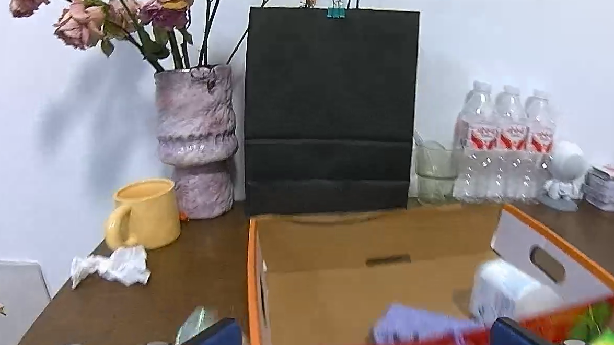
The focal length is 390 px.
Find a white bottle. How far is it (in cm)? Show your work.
Pixel: (477, 133)
Opposite edges: (454, 139), (496, 143)
Apparent span = sqrt((496 - 454)^2 + (143 - 139)^2) = 42 px
Real span: about 7.7 cm
Depth = focal length * real span / apparent span = 390 * 7.7 / 42 = 71.5 cm
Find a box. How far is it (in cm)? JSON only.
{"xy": [323, 277], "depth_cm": 45.4}
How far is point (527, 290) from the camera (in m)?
0.319
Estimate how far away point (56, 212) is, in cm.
65.0
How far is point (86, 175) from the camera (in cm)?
63.5
